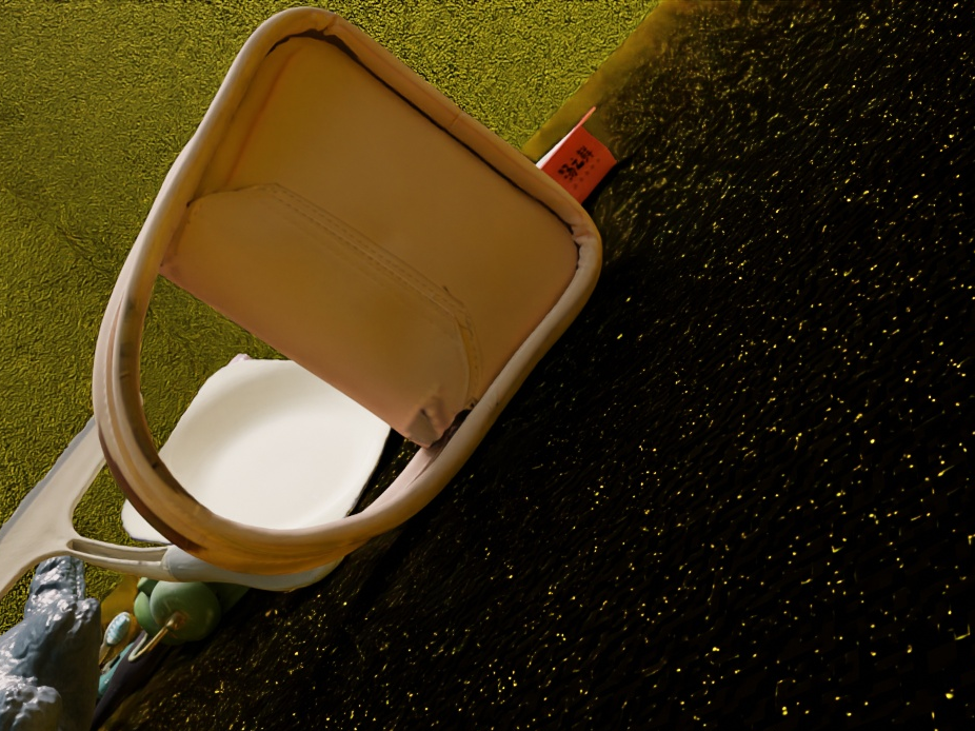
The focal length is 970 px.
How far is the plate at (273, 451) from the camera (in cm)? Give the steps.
Endpoints: (191, 401), (355, 506)
Actual size: about 12.4 cm
Apparent size = sqrt((355 - 191)^2 + (506 - 401)^2) = 195 px
Depth = focal length * actual size / apparent size = 970 * 12.4 / 195 = 61.7 cm
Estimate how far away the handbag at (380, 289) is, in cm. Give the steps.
Endpoints: (459, 107), (148, 522)
Actual size: about 22.7 cm
Apparent size = sqrt((459 - 148)^2 + (522 - 107)^2) = 519 px
Depth = focal length * actual size / apparent size = 970 * 22.7 / 519 = 42.4 cm
